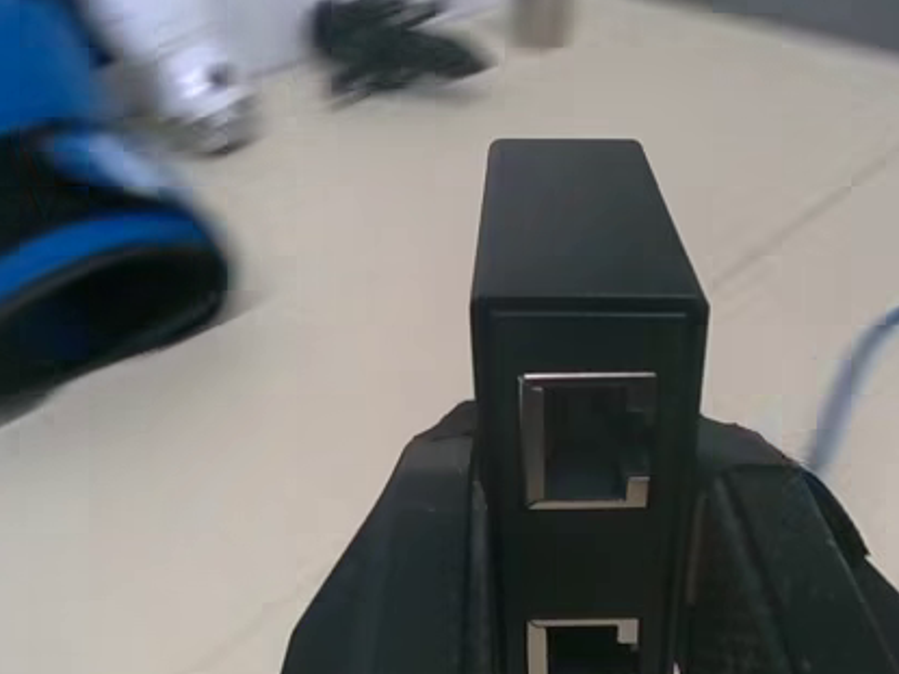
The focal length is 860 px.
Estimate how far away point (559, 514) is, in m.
0.08
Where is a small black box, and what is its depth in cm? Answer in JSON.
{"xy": [588, 304], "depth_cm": 7.1}
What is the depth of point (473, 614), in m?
0.06
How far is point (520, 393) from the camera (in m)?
0.07
